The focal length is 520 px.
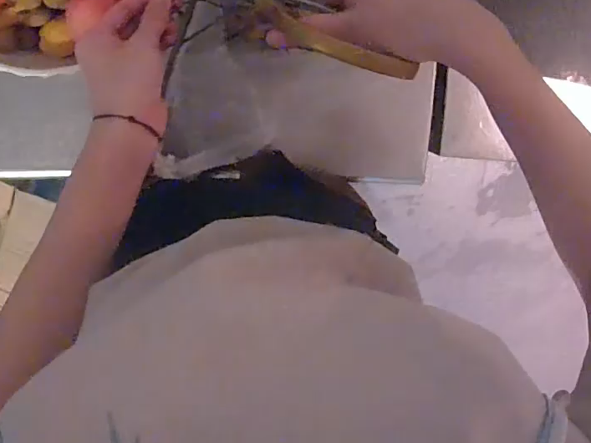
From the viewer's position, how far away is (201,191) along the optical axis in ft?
1.573

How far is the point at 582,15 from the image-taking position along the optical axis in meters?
0.543

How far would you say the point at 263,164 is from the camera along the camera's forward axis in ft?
1.578

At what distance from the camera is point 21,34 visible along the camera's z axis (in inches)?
15.36

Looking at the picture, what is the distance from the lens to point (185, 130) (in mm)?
410

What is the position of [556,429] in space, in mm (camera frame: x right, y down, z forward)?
(112, 85, 183)

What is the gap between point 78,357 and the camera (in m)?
0.209

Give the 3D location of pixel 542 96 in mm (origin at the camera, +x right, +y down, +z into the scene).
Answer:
(152, -77, 284)

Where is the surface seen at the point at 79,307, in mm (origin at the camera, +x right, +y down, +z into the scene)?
(-140, 56, 313)

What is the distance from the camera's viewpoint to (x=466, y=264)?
5.054 ft

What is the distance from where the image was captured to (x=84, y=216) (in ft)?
1.021

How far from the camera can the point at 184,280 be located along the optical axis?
0.820ft
